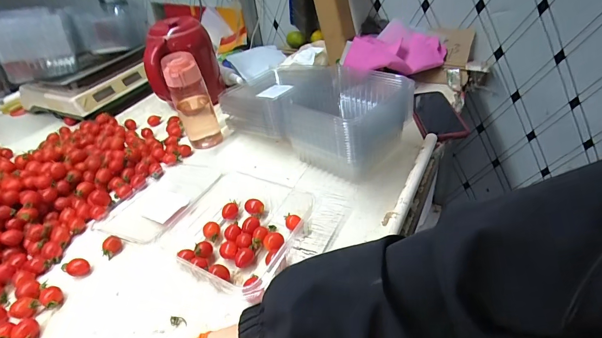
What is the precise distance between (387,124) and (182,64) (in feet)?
1.26

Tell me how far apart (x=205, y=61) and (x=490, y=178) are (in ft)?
2.75

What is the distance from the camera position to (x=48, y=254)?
0.50m

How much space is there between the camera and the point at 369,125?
0.51 meters

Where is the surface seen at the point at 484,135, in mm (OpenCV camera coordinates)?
(472, -85, 860)

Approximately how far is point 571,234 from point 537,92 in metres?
0.70

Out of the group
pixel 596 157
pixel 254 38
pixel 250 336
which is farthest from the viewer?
pixel 254 38

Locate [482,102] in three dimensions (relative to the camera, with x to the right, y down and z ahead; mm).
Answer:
(435, -161, 804)

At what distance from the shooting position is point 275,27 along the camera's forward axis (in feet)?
3.54

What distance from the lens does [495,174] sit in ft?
3.01

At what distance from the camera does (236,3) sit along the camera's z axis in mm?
1118

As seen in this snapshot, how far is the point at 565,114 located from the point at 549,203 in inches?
28.09

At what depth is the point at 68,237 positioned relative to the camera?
534mm

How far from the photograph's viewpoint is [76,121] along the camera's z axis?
866mm

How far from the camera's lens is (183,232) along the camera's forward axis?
20.09 inches

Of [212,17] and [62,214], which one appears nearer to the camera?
[62,214]

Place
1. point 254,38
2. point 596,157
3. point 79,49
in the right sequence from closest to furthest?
point 596,157, point 79,49, point 254,38

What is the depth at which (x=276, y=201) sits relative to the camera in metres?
0.53

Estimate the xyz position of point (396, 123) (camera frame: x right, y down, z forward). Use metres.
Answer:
(0.159, -0.076, 0.554)

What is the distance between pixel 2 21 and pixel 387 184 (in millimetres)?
883

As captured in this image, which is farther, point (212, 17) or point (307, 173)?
point (212, 17)

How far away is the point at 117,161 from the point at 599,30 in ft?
3.07
